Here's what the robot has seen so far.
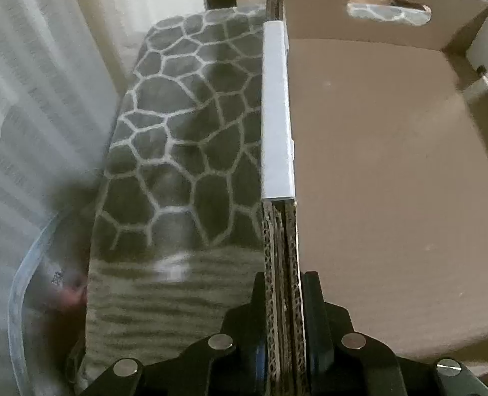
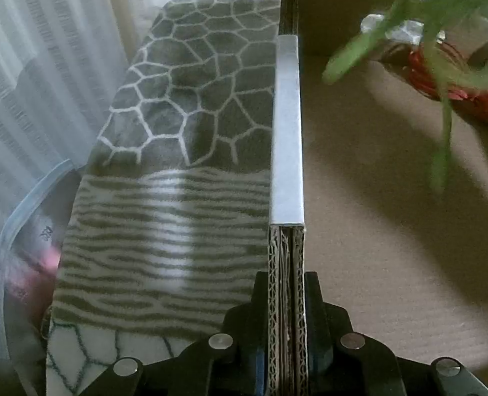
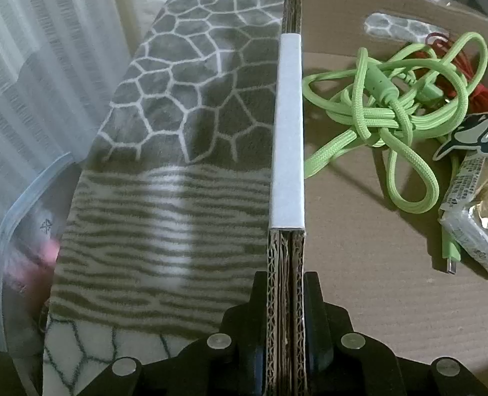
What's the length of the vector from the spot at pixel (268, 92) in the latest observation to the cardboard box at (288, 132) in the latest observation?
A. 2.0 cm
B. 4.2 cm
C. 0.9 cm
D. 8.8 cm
D
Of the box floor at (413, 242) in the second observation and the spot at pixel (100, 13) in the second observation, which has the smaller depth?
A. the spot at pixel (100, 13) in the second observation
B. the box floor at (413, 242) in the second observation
B
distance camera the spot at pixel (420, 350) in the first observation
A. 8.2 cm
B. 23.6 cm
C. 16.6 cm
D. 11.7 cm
D
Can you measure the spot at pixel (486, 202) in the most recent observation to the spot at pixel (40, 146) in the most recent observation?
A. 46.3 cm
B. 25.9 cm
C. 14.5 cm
A
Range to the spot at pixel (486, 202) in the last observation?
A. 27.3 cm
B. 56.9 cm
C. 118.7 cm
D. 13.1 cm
D
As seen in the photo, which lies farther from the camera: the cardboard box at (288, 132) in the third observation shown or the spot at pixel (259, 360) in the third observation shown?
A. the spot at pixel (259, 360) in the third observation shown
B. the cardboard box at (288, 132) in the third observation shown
B
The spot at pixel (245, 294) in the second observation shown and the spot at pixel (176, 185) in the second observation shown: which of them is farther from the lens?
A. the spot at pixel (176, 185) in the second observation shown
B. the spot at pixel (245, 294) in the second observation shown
A
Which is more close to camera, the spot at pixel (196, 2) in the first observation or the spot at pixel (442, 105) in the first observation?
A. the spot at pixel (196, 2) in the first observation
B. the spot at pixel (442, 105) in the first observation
B
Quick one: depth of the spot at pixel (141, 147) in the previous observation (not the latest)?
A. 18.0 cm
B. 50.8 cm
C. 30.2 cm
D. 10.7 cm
A
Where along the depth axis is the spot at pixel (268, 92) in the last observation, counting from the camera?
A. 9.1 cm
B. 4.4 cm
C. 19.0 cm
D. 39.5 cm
C
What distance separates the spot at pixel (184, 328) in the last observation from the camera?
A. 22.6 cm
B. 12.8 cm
B
